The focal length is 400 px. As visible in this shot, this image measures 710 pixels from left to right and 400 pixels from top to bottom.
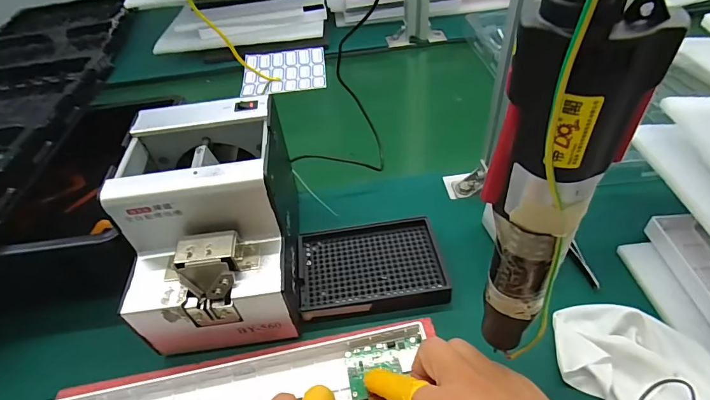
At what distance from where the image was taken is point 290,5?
75.7cm

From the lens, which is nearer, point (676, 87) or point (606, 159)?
point (606, 159)

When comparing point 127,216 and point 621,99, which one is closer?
point 621,99

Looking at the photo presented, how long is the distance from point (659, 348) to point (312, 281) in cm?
29.1

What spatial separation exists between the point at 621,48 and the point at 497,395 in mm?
206

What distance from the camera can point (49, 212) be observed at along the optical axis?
50.1 centimetres

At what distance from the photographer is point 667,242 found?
36.6 centimetres

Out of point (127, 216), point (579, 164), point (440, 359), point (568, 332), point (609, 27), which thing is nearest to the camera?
point (609, 27)

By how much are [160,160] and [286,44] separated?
18.86 inches

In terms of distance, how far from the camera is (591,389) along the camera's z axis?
30.6cm

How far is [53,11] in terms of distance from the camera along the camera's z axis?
1048 mm

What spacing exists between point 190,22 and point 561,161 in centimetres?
79.4

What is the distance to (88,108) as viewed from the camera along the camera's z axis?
54.1cm

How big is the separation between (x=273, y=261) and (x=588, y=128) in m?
0.25

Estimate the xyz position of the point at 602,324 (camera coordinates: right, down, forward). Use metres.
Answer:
(0.209, 0.105, 0.337)

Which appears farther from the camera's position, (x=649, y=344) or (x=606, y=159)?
(x=649, y=344)

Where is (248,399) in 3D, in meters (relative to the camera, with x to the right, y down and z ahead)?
(-0.085, 0.159, 0.315)

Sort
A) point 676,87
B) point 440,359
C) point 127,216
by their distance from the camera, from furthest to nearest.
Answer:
point 676,87 → point 127,216 → point 440,359

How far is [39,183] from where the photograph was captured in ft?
1.59

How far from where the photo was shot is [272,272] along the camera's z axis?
312mm

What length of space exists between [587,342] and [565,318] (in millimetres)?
29

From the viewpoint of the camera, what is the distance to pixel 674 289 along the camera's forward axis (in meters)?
0.35

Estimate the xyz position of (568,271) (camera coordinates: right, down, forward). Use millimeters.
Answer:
(203, 68, 379)
